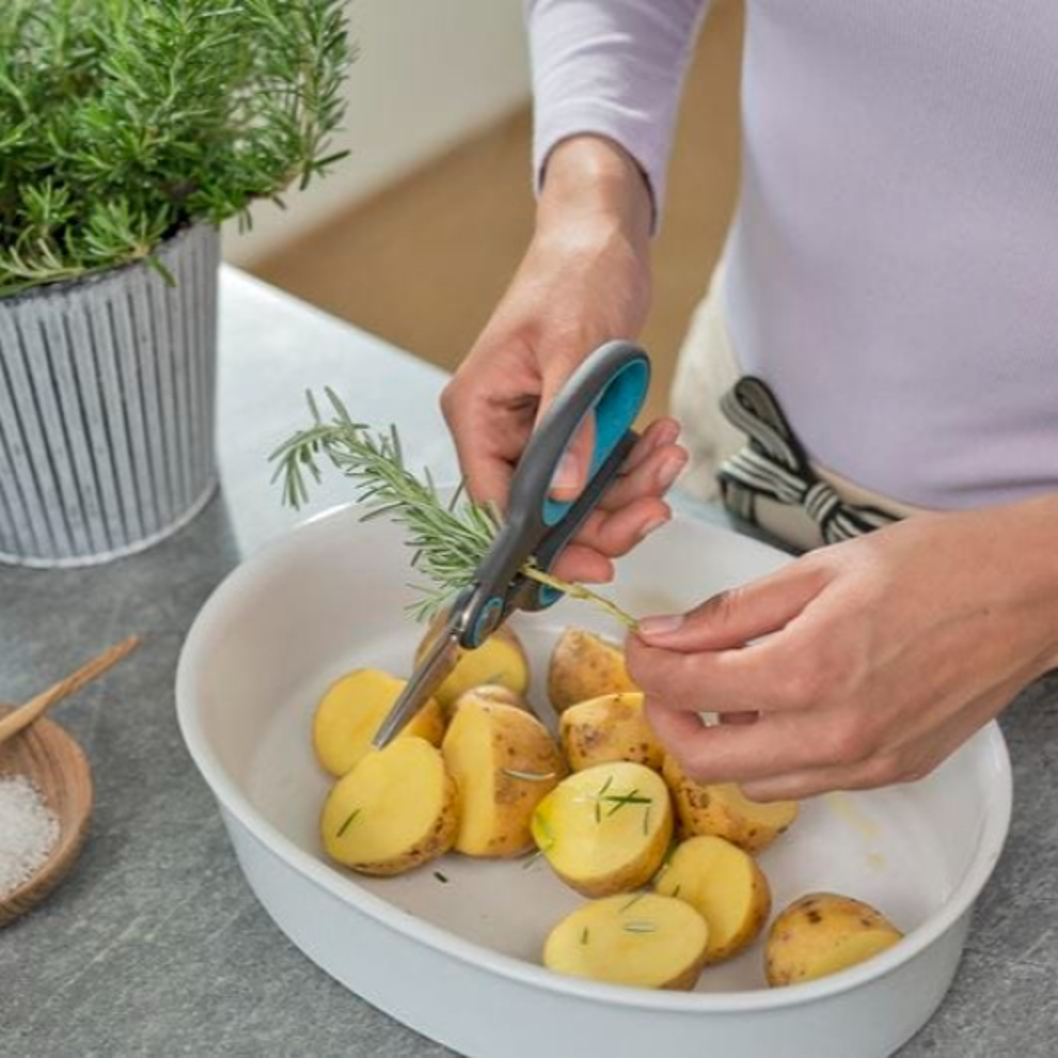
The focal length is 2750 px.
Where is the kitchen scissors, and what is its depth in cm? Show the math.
Location: (537, 516)
Opposite edges: (381, 746), (637, 346)
Span in pixels = sqrt((637 - 381)^2 + (746 - 346)^2) = 475 px
Real span ≈ 17.8 cm
Depth = focal length * real span / span in pixels = 2750 * 17.8 / 475 = 103.1 cm
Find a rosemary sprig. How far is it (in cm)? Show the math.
Location: (408, 505)
Opposite edges: (295, 435), (635, 626)
Span in pixels = sqrt((635 - 295)^2 + (626 - 435)^2) = 390 px
Real span ≈ 15.2 cm
Depth = focal length * real span / span in pixels = 2750 * 15.2 / 390 = 107.2 cm
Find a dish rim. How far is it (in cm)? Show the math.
Location: (516, 964)
Opposite edges: (183, 738), (941, 936)
Span in pixels = sqrt((941 - 183)^2 + (936 - 738)^2) = 783 px
Real span ≈ 27.8 cm
Depth = focal length * real span / span in pixels = 2750 * 27.8 / 783 = 97.6 cm
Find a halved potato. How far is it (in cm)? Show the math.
Location: (631, 943)
Opposite edges: (546, 941), (706, 943)
Span in pixels = sqrt((706 - 546)^2 + (943 - 941)^2) = 160 px
Real span ≈ 5.8 cm
Depth = focal length * real span / span in pixels = 2750 * 5.8 / 160 = 99.7 cm
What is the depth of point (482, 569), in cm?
102.5
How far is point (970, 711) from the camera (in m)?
1.008
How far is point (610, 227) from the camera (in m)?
1.180
